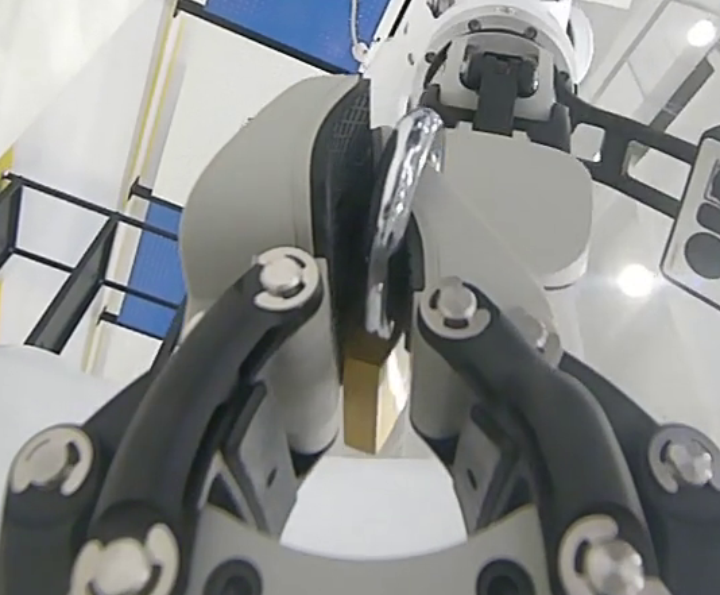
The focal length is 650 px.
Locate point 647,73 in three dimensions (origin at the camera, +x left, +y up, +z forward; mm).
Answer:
(-4708, 3558, 9847)

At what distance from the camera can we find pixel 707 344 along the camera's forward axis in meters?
8.934

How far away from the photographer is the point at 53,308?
215.6 centimetres

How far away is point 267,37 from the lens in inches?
140.79

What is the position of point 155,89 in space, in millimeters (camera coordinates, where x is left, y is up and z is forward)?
(1355, 1345, 4112)

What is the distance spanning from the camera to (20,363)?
0.556 meters

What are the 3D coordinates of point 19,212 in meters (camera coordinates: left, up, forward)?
(1.349, 0.327, 2.562)

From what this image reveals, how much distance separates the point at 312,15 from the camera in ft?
11.183

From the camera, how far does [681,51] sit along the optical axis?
9287 mm

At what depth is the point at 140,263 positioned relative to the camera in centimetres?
540.4

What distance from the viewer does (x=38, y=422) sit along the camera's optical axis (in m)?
0.521

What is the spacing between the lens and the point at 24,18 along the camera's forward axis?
1.034 feet
